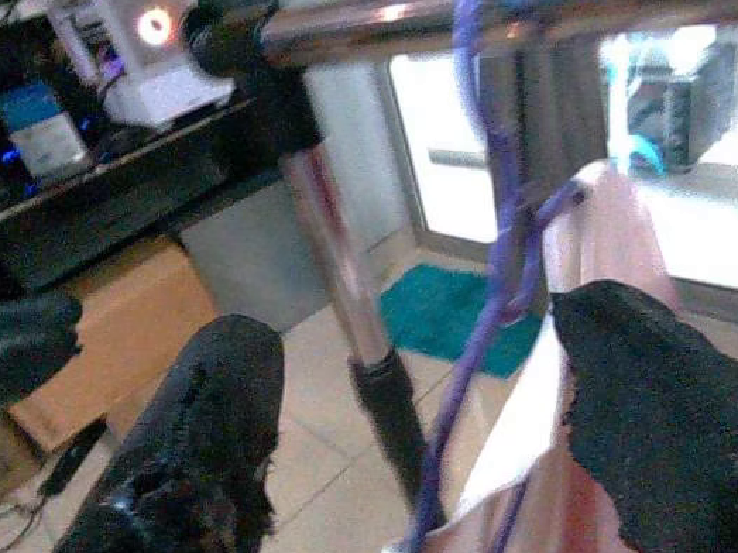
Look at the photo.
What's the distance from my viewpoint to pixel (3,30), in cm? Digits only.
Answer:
103.9
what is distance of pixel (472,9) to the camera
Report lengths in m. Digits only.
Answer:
0.145
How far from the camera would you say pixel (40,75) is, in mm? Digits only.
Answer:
1088
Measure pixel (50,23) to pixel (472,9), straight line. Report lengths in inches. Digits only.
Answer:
46.1
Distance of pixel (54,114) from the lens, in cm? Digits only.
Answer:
107.2
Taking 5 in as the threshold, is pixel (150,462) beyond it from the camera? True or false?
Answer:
false
